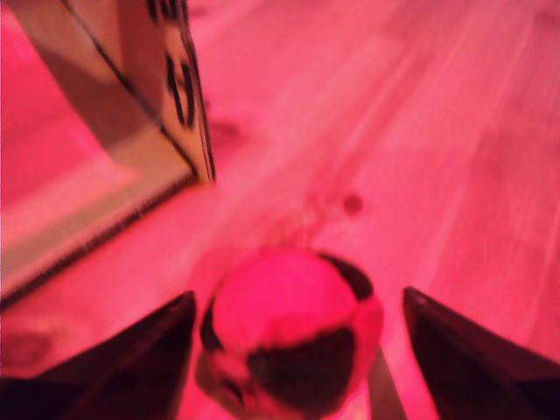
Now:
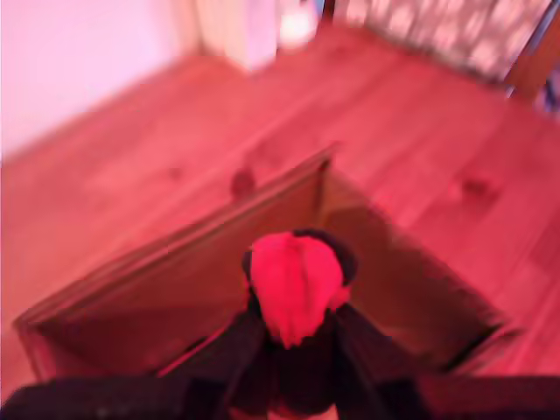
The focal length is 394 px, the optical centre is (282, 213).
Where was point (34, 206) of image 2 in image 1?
out of view
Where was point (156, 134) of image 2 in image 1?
out of view
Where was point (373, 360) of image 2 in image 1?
on the gripper
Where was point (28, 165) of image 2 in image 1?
out of view
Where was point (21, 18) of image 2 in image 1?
out of view
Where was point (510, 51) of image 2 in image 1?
out of view
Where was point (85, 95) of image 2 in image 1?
out of view
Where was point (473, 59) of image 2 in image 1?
out of view
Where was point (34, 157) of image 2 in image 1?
out of view
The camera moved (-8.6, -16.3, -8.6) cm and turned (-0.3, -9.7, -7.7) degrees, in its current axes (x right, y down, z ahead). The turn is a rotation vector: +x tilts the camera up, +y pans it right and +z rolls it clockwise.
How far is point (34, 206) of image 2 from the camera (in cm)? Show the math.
In image 1: out of view, so can't triangulate
Depth ≈ 41.3 cm
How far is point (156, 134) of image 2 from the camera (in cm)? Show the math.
In image 1: out of view, so can't triangulate
Depth ≈ 46.7 cm
